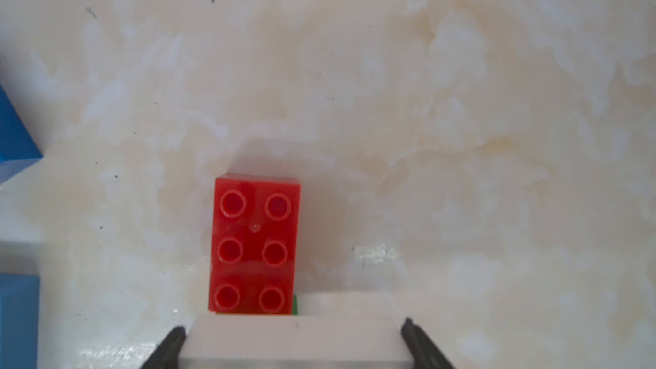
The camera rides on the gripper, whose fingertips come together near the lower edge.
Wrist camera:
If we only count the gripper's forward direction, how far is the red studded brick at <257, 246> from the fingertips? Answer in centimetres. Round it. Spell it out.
Three centimetres.

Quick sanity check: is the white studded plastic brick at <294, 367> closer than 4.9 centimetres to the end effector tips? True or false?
True.

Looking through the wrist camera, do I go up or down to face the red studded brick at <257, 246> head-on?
Up.

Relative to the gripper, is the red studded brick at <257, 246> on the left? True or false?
True.

